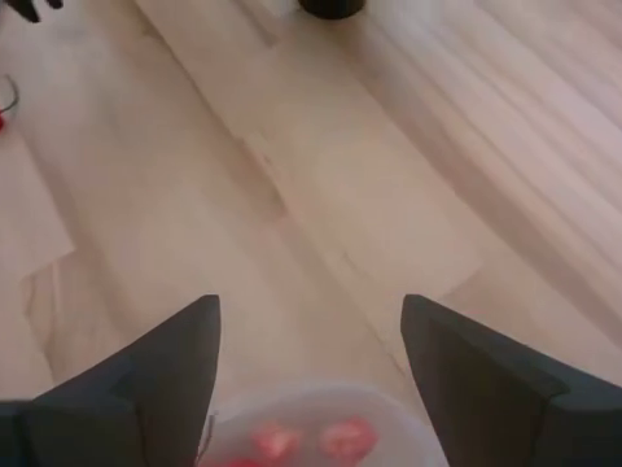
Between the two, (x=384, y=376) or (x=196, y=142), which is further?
(x=196, y=142)

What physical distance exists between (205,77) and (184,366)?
31.8cm

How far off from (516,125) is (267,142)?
7.71 inches

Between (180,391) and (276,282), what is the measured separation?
0.211 m

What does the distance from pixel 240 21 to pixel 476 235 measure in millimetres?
268

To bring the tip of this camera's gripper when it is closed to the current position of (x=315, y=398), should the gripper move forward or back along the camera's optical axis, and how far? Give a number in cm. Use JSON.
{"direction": "forward", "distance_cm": 14.7}

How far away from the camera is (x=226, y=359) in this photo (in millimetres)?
262

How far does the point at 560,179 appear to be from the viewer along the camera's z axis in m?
0.326

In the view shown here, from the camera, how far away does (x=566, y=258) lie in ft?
0.992

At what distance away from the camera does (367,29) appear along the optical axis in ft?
1.225

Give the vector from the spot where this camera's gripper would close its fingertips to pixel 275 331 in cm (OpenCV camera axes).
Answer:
(-2.5, 4.4, 16.1)

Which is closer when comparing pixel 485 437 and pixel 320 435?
pixel 485 437

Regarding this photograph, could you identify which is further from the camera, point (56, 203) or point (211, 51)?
point (211, 51)

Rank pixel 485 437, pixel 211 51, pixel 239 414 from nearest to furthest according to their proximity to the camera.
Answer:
pixel 485 437
pixel 239 414
pixel 211 51

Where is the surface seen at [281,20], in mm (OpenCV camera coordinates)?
(-27, -189, 372)

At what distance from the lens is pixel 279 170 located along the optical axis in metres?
0.314

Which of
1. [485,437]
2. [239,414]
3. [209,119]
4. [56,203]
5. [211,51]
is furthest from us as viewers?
[211,51]

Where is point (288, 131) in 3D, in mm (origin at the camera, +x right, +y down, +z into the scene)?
(-18, -79, 328)

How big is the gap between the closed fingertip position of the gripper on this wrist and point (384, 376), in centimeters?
17.5

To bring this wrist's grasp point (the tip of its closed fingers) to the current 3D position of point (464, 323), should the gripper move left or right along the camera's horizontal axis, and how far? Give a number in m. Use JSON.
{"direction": "right", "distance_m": 0.031}

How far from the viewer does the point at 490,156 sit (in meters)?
0.330

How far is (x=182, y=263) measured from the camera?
0.282 metres

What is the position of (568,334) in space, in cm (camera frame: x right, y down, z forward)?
(16.5, 6.5, 28.3)

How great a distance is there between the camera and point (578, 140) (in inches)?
13.42

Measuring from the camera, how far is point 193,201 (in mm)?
300

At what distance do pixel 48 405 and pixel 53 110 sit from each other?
35.9 cm
